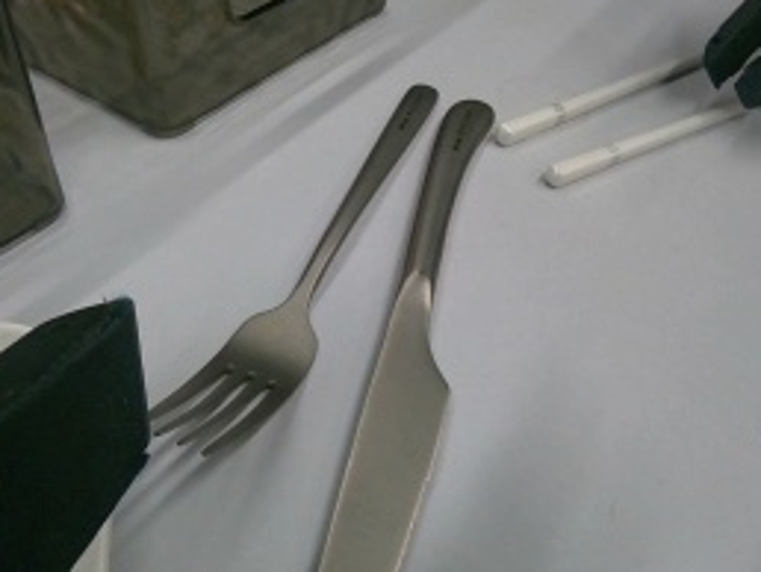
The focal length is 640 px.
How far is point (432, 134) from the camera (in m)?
0.252
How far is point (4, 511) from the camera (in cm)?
6.1
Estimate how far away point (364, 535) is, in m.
0.145
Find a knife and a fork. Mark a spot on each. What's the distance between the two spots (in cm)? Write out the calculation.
Knife: pixel (408, 390), depth ~ 17.0 cm
Fork: pixel (252, 375), depth ~ 16.8 cm
Gap in the image plane ~ 4.1 cm
Depth gap = 17.0 - 16.8 = 0.2 cm
Distance = sqrt(gap in the image plane**2 + depth gap**2) = sqrt(4.1**2 + 0.2**2) = 4.1 cm
